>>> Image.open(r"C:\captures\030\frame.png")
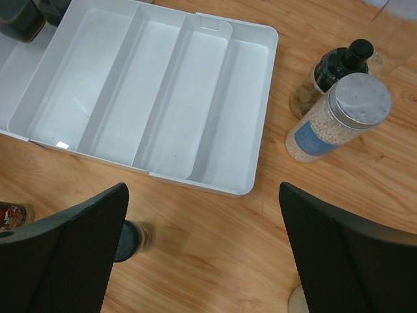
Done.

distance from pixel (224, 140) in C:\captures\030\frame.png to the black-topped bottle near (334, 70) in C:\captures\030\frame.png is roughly 17.1 centimetres
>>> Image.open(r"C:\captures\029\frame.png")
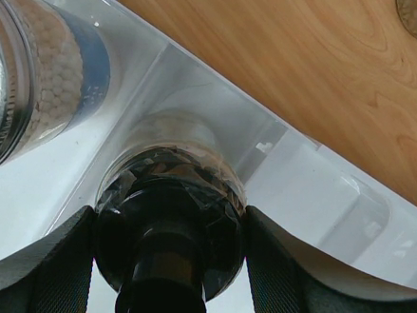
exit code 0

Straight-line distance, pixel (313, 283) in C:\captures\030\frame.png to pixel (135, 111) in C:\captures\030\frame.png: 34.7 centimetres.
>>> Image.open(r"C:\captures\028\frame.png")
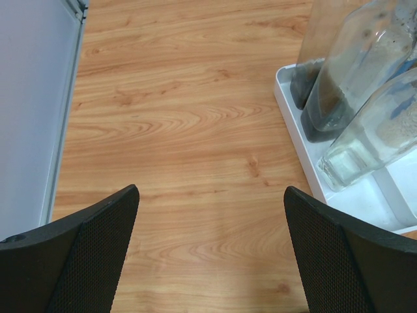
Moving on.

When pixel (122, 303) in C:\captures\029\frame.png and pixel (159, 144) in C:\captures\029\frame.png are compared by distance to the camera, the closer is pixel (122, 303) in C:\captures\029\frame.png.
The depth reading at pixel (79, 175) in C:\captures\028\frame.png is 41.7 centimetres.
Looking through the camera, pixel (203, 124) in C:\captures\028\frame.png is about 42.2 centimetres away.
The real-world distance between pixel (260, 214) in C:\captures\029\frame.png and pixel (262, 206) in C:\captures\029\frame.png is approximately 11.9 centimetres.
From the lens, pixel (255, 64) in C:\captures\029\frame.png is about 23.1 centimetres away.
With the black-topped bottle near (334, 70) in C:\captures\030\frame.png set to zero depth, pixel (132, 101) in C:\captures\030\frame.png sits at 10.0 centimetres.
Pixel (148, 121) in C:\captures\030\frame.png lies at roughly 37.5 centimetres from the camera.
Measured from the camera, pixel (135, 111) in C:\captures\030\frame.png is 39.0 centimetres away.
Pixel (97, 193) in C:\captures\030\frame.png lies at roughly 36.0 centimetres from the camera.
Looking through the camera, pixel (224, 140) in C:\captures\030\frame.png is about 38.2 centimetres away.
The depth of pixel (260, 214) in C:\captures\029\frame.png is 13.1 centimetres.
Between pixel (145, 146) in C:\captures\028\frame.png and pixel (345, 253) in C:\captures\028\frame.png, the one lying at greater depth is pixel (145, 146) in C:\captures\028\frame.png.
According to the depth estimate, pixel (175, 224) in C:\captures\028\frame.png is 37.1 centimetres from the camera.
